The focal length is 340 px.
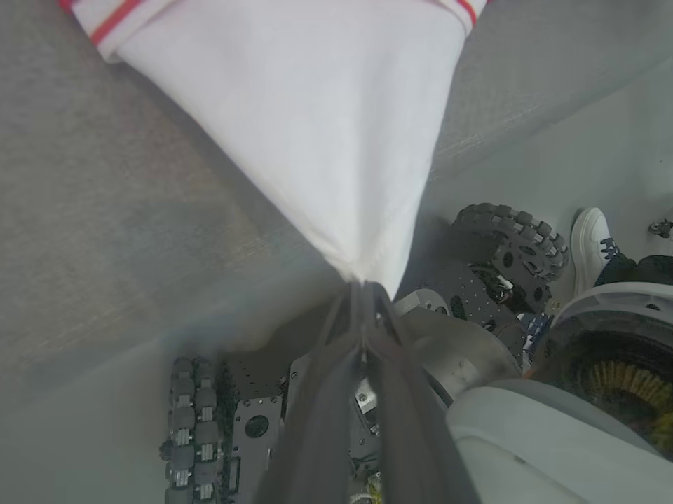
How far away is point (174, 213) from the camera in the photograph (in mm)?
144

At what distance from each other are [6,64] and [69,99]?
18 millimetres

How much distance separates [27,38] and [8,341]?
0.103m

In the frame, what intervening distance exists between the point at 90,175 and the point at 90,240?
2.3cm

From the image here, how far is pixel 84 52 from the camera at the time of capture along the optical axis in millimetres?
124

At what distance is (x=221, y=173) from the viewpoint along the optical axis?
0.152 metres

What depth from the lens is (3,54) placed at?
0.113 meters

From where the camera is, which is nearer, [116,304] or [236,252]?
[116,304]

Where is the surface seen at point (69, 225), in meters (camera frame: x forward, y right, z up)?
(0.128, -0.094, 0.009)

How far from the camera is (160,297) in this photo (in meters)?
0.146

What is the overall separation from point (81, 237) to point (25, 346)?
45mm

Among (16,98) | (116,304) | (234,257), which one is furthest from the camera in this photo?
(234,257)

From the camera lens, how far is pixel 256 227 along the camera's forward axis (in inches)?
6.41

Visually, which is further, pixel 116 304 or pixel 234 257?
pixel 234 257

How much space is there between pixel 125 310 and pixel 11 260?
0.126 ft

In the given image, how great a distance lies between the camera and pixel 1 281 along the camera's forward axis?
12.0 centimetres

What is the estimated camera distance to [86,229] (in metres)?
0.130

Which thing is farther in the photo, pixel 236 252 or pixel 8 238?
pixel 236 252

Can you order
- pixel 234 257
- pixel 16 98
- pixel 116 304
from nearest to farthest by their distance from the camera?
pixel 16 98
pixel 116 304
pixel 234 257

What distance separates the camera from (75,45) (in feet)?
0.401

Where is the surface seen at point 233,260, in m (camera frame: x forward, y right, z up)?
(0.160, -0.046, -0.004)

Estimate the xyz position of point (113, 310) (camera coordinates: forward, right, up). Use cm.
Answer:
(13.9, -8.7, -2.3)

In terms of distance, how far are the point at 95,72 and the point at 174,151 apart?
0.113 ft
